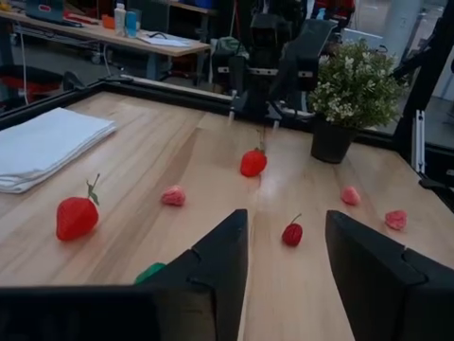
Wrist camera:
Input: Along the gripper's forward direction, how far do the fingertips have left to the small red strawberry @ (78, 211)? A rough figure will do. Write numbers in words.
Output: Sixteen centimetres
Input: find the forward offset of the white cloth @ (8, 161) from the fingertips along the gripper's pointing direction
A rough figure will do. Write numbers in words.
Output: Twenty-five centimetres
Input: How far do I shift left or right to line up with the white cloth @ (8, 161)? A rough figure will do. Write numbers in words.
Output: Left by thirty-two centimetres
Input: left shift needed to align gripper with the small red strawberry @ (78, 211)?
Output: Yes
